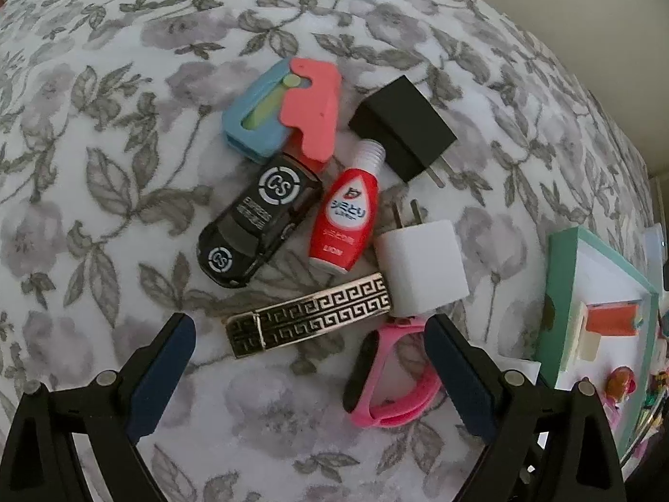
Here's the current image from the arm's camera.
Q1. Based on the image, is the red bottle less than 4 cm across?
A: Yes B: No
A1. A

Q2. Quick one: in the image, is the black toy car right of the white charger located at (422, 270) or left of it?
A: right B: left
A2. B

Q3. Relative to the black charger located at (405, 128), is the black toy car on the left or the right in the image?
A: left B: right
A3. A

